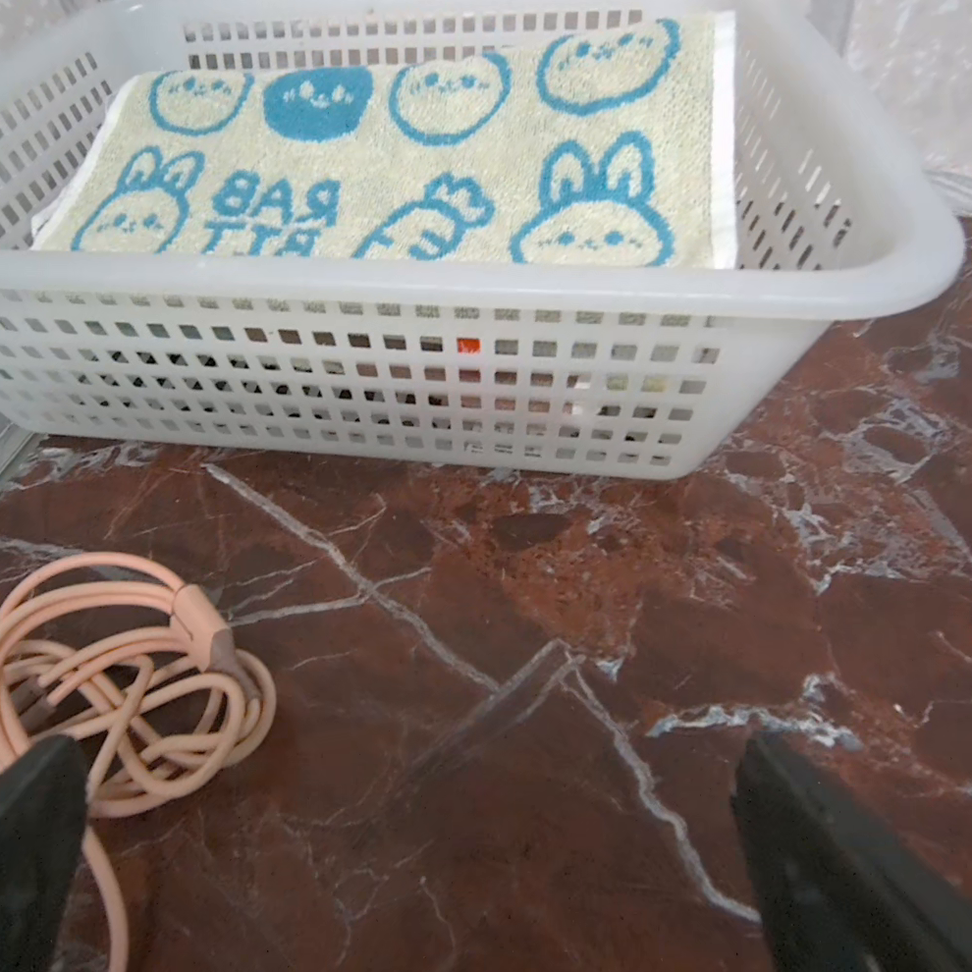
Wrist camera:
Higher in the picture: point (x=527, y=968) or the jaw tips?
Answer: In the picture, the jaw tips appear higher than point (x=527, y=968).
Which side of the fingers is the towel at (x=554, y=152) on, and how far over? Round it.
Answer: Around 0.05 metres to the right.
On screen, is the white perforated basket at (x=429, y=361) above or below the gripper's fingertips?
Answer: In the frame, the white perforated basket at (x=429, y=361) is above the gripper's fingertips.
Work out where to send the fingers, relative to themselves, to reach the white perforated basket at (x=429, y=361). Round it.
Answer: To get to the white perforated basket at (x=429, y=361): 0.01 metres to the right, 0.01 metres up and 0.11 metres forward.
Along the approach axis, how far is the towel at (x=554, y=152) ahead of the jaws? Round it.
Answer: Estimated 0.18 metres.
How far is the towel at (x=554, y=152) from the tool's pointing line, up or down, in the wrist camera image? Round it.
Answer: Estimate: 0.06 metres up.
